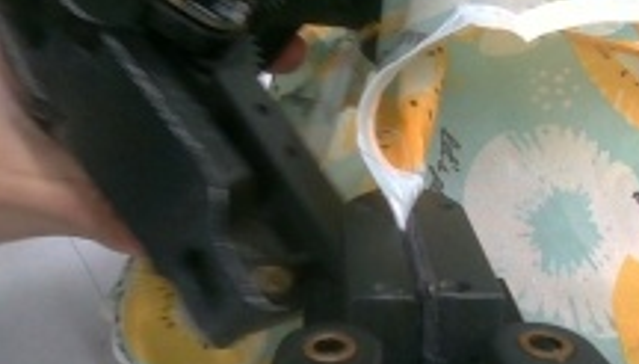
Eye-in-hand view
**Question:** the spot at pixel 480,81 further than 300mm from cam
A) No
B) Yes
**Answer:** A) No

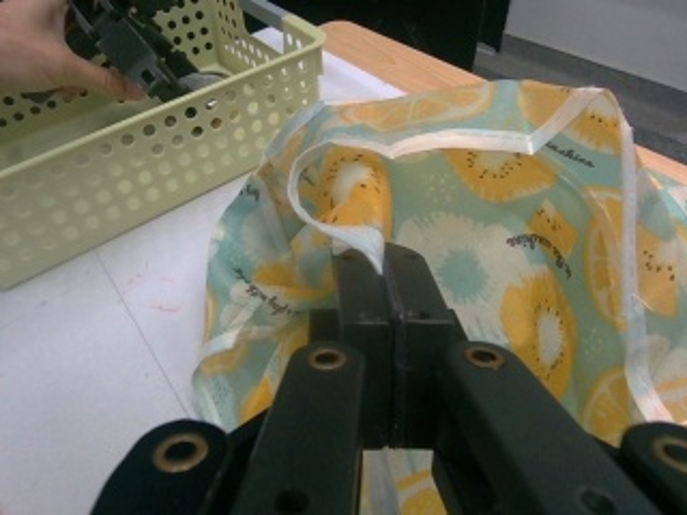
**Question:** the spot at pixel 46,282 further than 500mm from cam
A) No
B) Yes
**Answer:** A) No

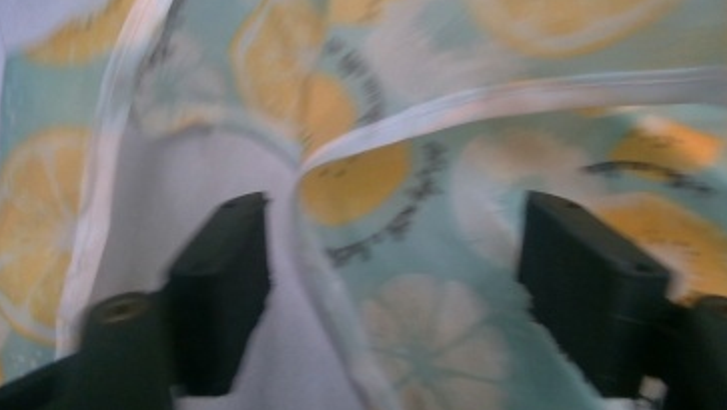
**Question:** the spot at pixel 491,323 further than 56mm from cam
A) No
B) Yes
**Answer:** B) Yes

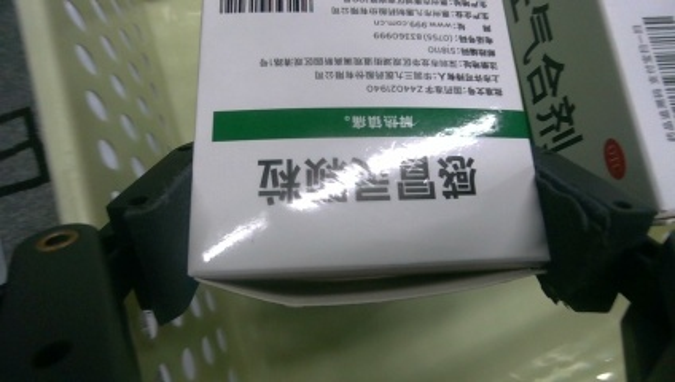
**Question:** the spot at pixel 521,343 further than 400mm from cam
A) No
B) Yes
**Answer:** A) No

